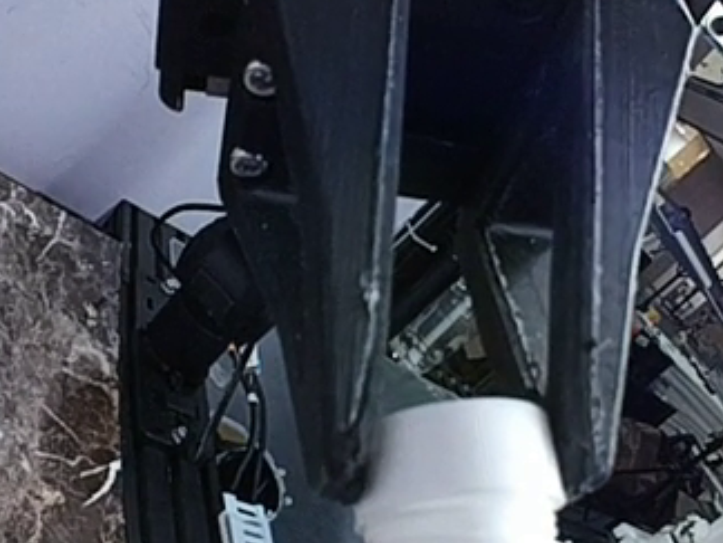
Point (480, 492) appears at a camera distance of 8.7 centimetres.
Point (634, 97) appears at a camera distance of 10.8 centimetres.
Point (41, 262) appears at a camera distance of 59.8 centimetres.
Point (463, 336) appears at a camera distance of 97.4 centimetres.
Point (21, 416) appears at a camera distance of 46.7 centimetres.
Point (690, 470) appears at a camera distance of 346.1 centimetres.
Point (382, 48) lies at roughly 10.1 centimetres from the camera.
